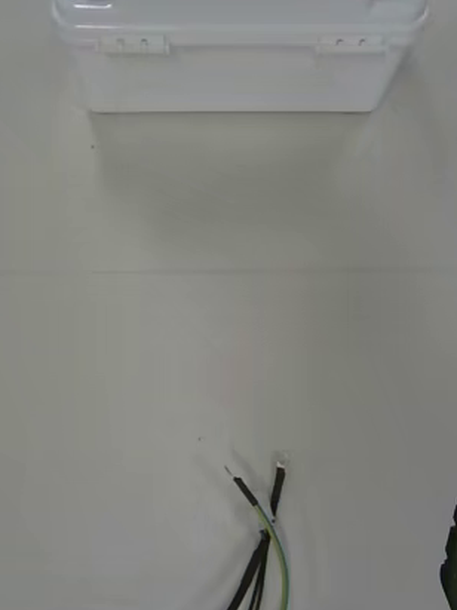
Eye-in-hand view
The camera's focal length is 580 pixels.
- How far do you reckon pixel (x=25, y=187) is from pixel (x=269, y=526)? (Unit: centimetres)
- 29.1 centimetres
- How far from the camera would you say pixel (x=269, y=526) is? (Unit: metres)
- 0.356 metres
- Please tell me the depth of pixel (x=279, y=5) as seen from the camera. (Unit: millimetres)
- 346 millimetres
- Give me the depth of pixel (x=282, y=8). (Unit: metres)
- 0.347 metres
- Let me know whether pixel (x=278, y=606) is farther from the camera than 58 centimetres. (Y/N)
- N
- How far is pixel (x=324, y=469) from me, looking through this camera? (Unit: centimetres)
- 37.0 centimetres
